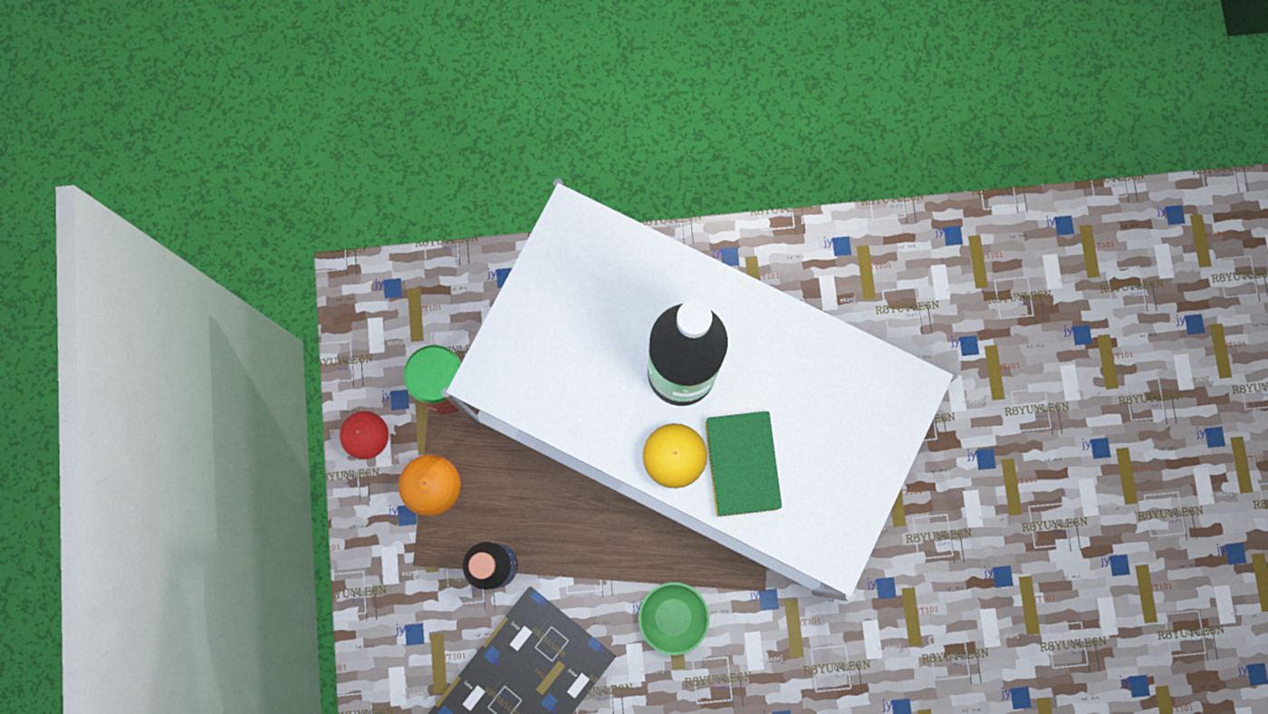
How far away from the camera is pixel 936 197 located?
165.4cm

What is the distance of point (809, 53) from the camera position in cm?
234.5

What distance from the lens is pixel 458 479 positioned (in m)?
1.54

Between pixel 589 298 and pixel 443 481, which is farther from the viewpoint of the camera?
pixel 443 481

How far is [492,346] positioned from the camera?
4.434 ft

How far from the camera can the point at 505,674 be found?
1.51 metres

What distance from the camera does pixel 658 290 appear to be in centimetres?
136.2

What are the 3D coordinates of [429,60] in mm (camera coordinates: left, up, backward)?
(396, 574, -2343)

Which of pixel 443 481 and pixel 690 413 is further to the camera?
pixel 443 481

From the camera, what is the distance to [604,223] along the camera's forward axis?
54.17 inches

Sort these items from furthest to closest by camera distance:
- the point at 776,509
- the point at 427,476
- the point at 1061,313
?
the point at 1061,313, the point at 427,476, the point at 776,509

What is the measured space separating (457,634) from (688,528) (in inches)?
12.86

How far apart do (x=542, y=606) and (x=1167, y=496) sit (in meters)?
0.83

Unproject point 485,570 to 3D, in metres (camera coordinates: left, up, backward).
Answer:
(0.175, -0.250, -1.421)

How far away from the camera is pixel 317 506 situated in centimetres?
219.6

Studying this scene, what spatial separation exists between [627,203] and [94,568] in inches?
49.57

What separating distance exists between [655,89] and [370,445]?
107.7 cm

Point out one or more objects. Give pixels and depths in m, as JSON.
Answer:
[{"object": "bowl", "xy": [674, 618], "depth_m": 1.553}, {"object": "bottle", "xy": [489, 565], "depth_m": 1.422}]
